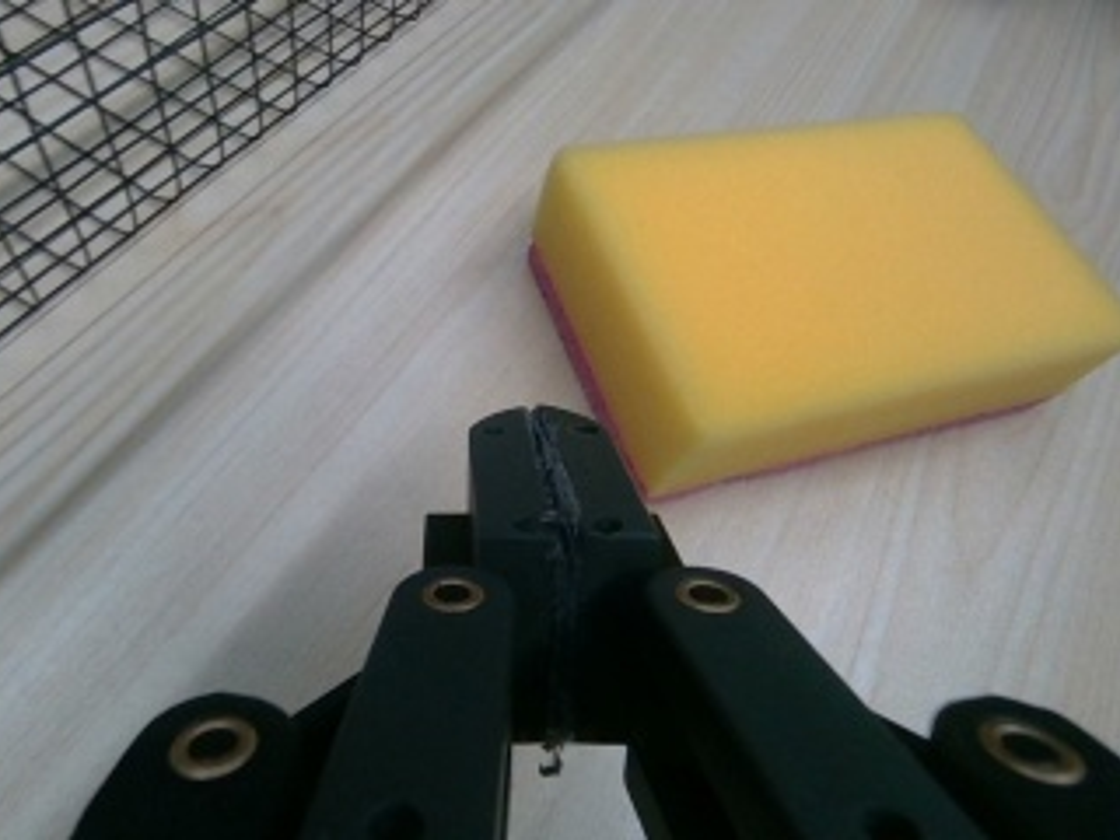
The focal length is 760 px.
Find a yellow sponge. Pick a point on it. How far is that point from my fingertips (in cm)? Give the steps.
Where the fingertips would meet: pixel (530, 470), depth: about 11.4 cm
Yellow sponge: pixel (824, 292), depth: about 15.0 cm
Ahead = object depth - fingertip depth = 15.0 - 11.4 = 3.6 cm
Right of the fingertips: about 6.1 cm
Down from the fingertips: about -3.3 cm
Distance = sqrt(ahead^2 + right^2 + down^2) = sqrt(3.6^2 + 6.1^2 + (-3.3)^2) = 7.8 cm
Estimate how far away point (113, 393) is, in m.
0.149
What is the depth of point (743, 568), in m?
0.151
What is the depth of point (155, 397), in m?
0.150
